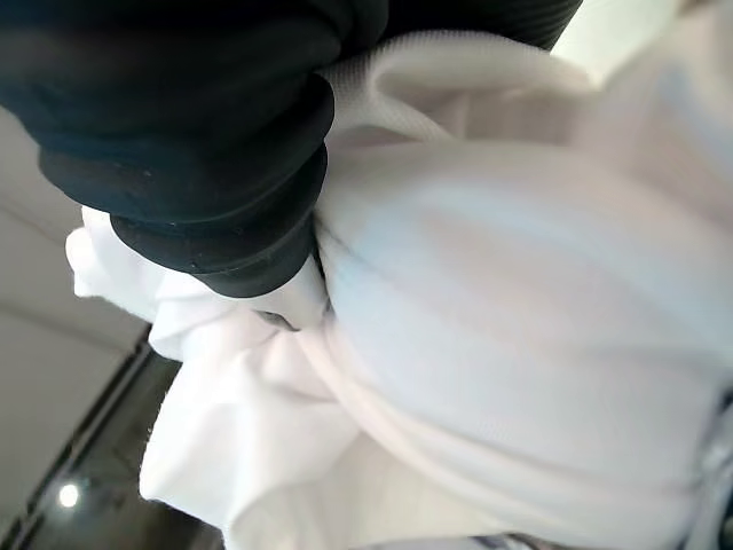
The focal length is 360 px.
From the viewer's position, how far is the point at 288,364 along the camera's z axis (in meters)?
0.109

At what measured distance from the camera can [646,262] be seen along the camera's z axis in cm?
8.0

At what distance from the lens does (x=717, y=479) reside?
0.079 m

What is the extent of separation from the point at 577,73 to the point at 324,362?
3.69 inches

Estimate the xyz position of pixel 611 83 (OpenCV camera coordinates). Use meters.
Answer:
(0.058, -0.047, 0.081)

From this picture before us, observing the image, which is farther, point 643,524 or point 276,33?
point 643,524

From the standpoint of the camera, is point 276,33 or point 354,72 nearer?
point 276,33

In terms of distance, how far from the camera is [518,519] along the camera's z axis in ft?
0.272

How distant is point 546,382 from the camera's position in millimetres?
76

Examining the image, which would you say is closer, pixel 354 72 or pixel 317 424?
pixel 354 72

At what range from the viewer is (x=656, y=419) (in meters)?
0.078

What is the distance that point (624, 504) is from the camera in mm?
81

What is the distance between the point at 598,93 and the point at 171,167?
0.092m

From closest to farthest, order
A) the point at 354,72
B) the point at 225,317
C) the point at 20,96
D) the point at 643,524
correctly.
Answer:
the point at 20,96 → the point at 354,72 → the point at 643,524 → the point at 225,317

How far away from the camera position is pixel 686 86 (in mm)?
77

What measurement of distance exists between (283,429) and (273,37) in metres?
0.095

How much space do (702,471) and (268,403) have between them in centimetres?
10.8

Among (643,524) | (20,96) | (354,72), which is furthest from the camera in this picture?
(643,524)

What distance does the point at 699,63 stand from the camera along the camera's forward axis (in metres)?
0.072

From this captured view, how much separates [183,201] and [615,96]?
0.309ft

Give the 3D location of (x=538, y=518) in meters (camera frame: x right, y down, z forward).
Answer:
(0.042, 0.051, 0.081)

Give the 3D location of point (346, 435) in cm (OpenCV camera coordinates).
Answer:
(-0.2, 4.2, 10.5)

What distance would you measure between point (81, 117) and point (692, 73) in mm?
110
